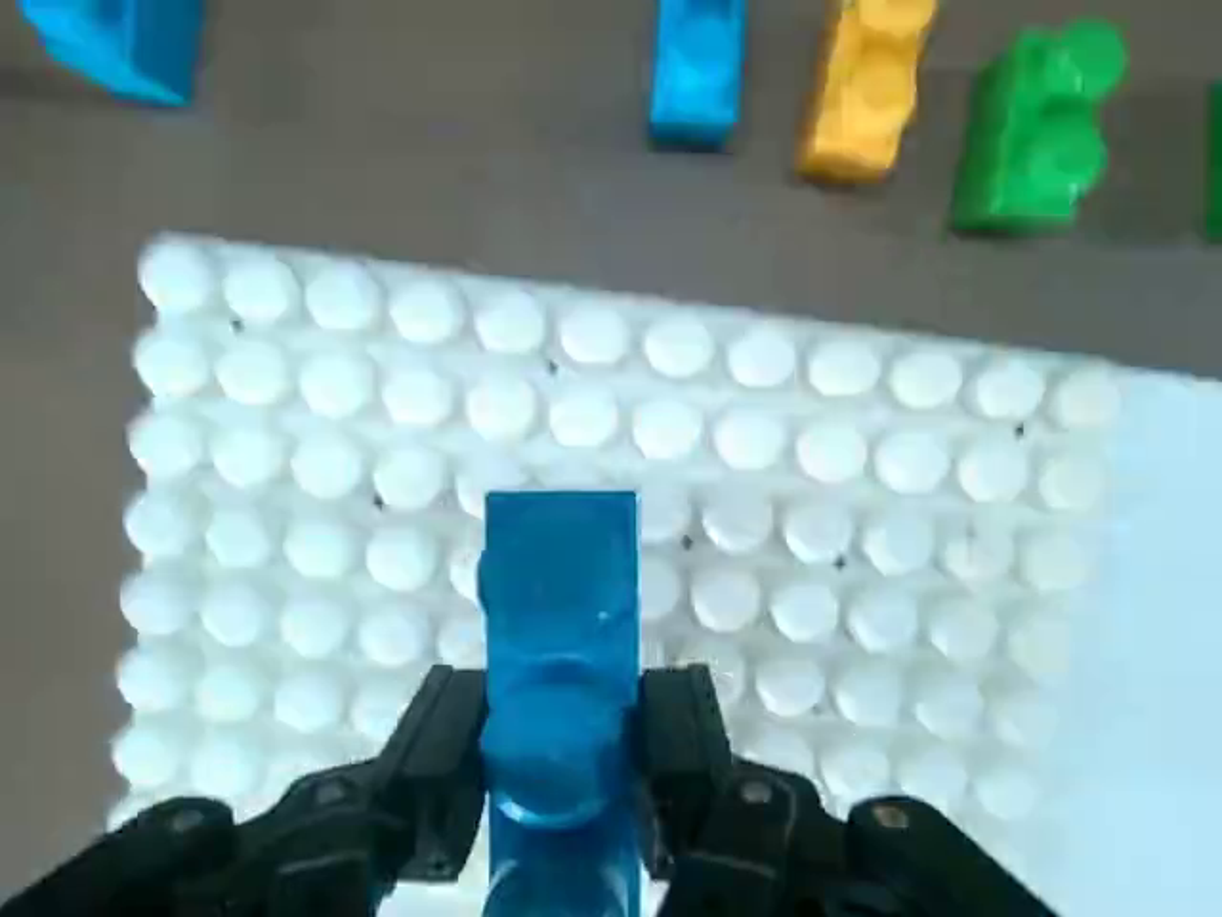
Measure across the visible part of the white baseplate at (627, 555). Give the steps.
Physical size ≈ 37.2 cm
Edge pixels: (126, 527), (1085, 582)
Size in pixels = sqrt((1085 - 126)^2 + (582 - 527)^2) = 961 px
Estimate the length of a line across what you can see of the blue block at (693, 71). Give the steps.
Physical size ≈ 3.0 cm
Edge pixels: (655, 68), (741, 75)
Size in pixels = sqrt((741 - 655)^2 + (75 - 68)^2) = 86 px
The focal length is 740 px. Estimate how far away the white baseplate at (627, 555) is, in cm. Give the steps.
Depth = focal length * physical size / size in pixels = 740 * 37.2 / 961 = 28.6 cm
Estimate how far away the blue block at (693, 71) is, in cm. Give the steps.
Depth = focal length * physical size / size in pixels = 740 * 3.0 / 86 = 25.8 cm
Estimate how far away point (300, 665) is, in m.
0.291
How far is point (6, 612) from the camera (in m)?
0.323
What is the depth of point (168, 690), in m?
0.296
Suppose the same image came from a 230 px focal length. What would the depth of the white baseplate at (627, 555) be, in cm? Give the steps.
Depth = focal length * physical size / size in pixels = 230 * 37.2 / 961 = 8.9 cm
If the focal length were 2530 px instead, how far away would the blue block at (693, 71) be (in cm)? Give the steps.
Depth = focal length * physical size / size in pixels = 2530 * 3.0 / 86 = 88.3 cm
